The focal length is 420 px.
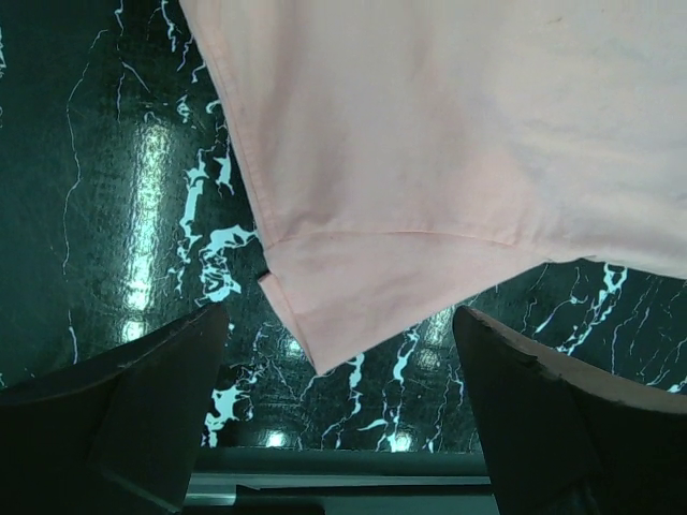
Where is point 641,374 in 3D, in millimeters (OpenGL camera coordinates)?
(266, -102, -372)

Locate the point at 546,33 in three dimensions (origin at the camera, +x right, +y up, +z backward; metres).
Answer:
(0.125, 0.141, -0.256)

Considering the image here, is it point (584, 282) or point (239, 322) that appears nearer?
point (239, 322)

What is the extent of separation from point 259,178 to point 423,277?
4.97 inches

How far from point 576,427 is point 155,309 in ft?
0.775

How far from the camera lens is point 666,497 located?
5.7 cm

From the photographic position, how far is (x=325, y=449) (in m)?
0.314

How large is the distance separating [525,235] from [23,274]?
1.023 feet

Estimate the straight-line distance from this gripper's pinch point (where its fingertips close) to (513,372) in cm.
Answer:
6.6

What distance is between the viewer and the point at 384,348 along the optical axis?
0.978ft

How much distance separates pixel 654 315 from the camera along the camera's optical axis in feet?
1.159

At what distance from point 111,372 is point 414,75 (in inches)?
8.96

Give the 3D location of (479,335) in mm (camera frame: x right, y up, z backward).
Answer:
(40, -22, -124)

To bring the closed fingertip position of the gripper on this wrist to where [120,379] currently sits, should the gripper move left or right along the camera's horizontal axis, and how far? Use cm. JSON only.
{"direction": "left", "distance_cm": 4.1}

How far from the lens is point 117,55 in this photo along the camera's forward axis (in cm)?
20.8

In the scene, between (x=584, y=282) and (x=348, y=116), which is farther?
(x=584, y=282)

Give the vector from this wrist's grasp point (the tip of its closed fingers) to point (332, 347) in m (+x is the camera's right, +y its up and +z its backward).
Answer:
(-0.007, -0.039, -0.134)

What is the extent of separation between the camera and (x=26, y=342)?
0.784 ft

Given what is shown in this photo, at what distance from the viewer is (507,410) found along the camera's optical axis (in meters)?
0.102

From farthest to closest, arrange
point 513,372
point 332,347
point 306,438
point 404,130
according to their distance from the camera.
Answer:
point 306,438
point 332,347
point 404,130
point 513,372

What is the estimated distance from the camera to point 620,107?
284mm

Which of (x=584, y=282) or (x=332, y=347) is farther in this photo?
(x=584, y=282)

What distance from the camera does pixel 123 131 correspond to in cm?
21.9

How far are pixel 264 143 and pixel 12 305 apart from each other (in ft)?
0.550

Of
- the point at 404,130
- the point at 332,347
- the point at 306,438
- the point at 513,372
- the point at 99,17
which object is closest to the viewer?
the point at 513,372

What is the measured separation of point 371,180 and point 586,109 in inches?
6.14

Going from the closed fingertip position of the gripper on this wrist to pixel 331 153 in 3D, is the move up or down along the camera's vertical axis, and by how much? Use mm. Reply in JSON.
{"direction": "up", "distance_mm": 83}
